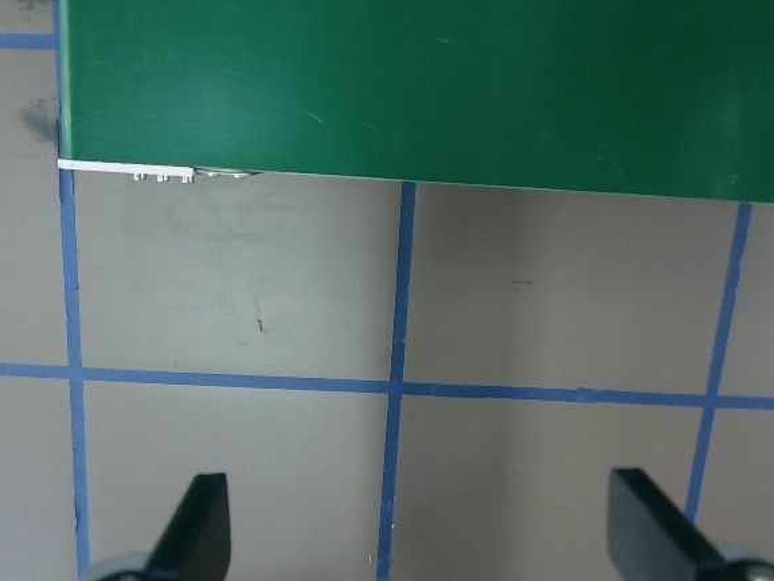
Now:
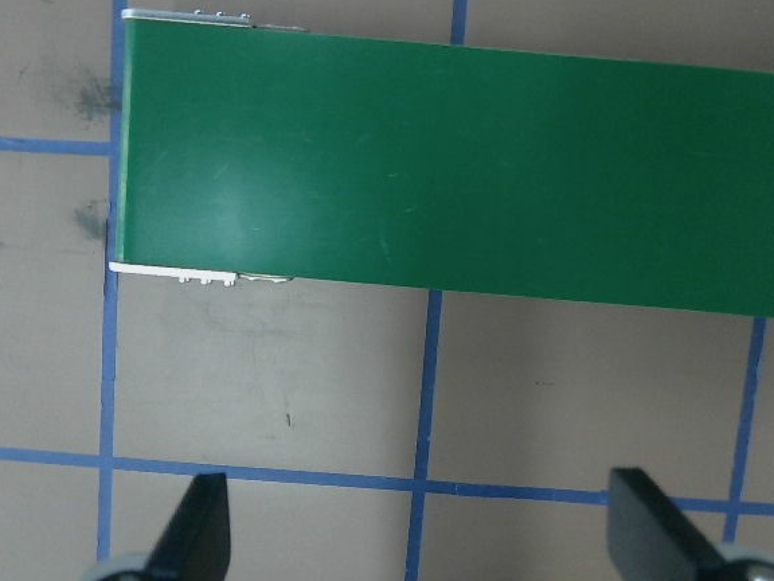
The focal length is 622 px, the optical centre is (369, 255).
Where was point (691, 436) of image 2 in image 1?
[670, 331]
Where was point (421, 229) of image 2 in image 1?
[389, 115]
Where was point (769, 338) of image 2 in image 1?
[753, 229]
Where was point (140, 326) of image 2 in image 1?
[101, 232]
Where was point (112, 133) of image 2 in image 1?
[55, 23]
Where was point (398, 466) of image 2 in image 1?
[373, 369]
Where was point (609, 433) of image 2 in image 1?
[587, 331]
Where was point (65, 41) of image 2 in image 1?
out of view
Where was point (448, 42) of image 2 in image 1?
out of view
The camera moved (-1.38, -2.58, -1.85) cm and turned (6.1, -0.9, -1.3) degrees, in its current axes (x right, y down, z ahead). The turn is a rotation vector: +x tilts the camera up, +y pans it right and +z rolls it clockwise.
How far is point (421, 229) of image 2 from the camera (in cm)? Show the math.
Match in image 1: (389, 115)
Lens distortion: small
Corrected for the turn = (389, 115) rotated by (-6.1, 0.9, 1.3) degrees = (401, 184)
Disparity in y = 184 - 229 = -45 px
Pixels from centre = 184 - 255 = -71 px
Depth = (focal length * move down - pixels from centre * move ahead) / disparity = (622 * (-2.58) - (-71) * (-1.85)) / (-45) = (-1604.76 - 131.35) / (-45) = -1736.11 / (-45) = 38.6 cm
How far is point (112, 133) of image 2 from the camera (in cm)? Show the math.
Match in image 1: (55, 23)
Lens distortion: small
Corrected for the turn = (55, 23) rotated by (-6.1, 0.9, 1.3) degrees = (82, 91)
Disparity in y = 91 - 133 = -42 px
Pixels from centre = 91 - 255 = -164 px
Depth = (focal length * move down - pixels from centre * move ahead) / disparity = (622 * (-2.58) - (-164) * (-1.85)) / (-42) = (-1604.76 - 303.4) / (-42) = -1908.16 / (-42) = 45.4 cm
